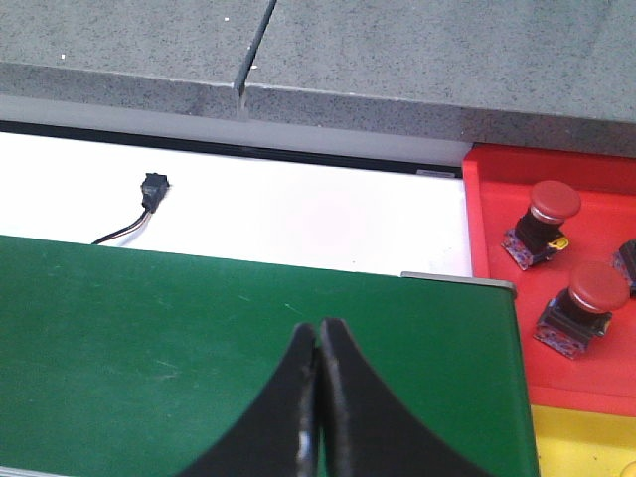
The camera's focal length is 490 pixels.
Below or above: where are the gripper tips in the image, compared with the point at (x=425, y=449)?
Above.

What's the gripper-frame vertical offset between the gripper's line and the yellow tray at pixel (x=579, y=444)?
Down by 18.5 cm.

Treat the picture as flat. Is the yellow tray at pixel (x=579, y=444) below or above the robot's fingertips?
Below.

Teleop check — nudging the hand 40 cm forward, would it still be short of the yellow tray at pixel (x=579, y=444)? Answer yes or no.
No.

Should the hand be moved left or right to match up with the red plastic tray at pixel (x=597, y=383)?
Right.

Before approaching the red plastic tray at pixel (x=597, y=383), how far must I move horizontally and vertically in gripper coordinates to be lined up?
Right by 20.3 cm / down by 16.3 cm.

